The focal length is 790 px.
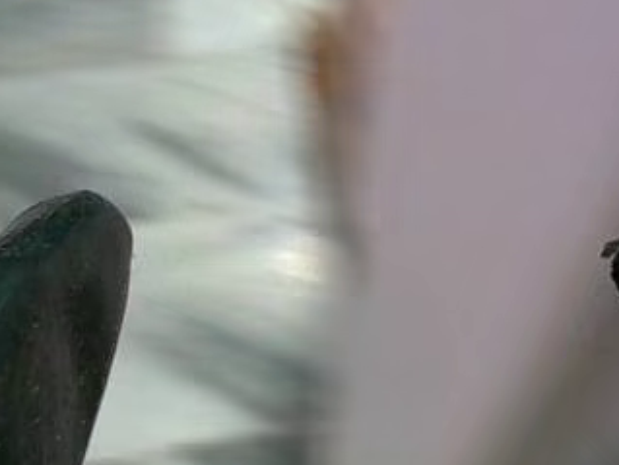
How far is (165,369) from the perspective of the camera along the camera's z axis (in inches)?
34.64

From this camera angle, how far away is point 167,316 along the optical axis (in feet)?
2.984

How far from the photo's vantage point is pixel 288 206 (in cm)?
99.0

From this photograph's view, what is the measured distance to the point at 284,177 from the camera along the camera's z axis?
3.335 ft

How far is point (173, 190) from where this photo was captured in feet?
3.298

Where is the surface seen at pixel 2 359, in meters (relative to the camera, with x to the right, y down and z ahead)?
(-0.026, 0.011, 0.068)

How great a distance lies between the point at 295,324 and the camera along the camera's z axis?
902 millimetres

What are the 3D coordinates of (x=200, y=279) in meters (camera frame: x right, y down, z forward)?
(-0.128, 0.055, 0.932)

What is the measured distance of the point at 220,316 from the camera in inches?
35.78

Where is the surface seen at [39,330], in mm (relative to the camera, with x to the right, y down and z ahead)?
(-25, 9, 75)

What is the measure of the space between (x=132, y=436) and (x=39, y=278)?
32.11 inches

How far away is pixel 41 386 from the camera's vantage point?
0.075 metres

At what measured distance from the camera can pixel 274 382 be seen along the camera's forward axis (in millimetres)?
873

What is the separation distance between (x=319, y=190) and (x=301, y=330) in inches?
7.73
